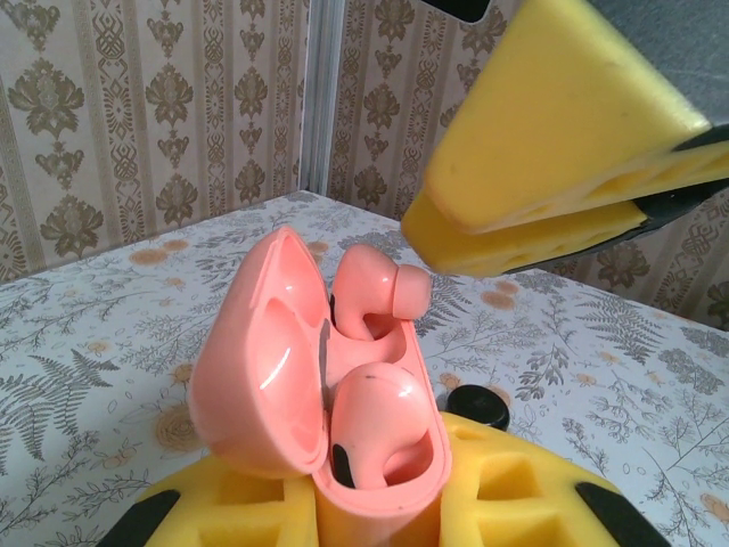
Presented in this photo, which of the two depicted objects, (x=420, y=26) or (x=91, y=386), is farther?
(x=420, y=26)

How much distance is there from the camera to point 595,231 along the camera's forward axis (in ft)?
0.35

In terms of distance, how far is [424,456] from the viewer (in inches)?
2.61

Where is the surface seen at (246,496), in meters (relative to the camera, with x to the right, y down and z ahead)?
(-0.018, 0.033, 0.066)

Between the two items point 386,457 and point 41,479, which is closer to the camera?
point 386,457

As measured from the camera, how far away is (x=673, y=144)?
6.1 centimetres

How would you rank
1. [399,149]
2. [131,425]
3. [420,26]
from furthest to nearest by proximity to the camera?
1. [399,149]
2. [420,26]
3. [131,425]

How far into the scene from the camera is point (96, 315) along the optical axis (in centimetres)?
40.1

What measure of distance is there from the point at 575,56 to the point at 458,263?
47 millimetres

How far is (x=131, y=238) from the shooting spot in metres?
0.57

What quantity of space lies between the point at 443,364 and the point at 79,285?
36.7 cm

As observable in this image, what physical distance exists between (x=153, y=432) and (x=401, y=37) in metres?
0.64

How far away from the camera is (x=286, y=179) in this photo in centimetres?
80.1

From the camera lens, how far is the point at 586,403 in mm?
385

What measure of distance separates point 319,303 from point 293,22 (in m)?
0.72

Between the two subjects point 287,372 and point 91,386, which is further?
point 91,386

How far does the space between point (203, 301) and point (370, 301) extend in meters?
0.39

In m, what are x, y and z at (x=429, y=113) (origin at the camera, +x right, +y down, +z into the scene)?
(0.097, -0.253, 0.696)

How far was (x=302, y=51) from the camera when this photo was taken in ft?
2.39

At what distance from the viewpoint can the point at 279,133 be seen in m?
0.75

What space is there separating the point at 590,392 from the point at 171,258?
46.3cm

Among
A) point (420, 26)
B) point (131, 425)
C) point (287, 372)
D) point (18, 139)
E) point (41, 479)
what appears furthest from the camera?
point (420, 26)

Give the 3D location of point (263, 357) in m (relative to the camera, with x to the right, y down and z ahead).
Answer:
(-0.014, 0.011, 0.059)
